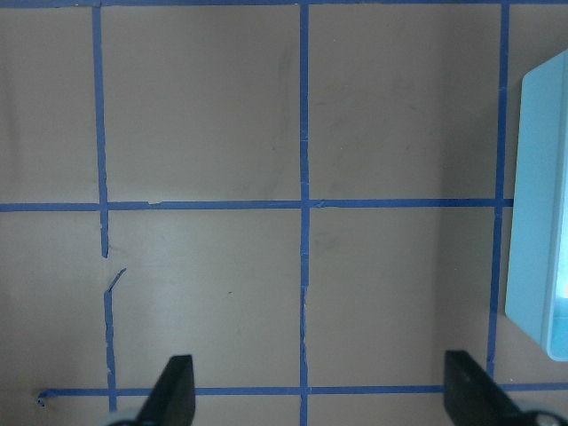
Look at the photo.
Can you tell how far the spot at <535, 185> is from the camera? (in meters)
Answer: ~0.464 m
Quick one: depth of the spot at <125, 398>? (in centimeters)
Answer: ~52.7 cm
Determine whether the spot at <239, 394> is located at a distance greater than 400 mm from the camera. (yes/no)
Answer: yes
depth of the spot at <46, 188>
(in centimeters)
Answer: ~50.0 cm
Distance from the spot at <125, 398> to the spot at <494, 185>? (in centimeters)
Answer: ~53.8 cm
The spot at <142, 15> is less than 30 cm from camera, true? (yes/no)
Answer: no
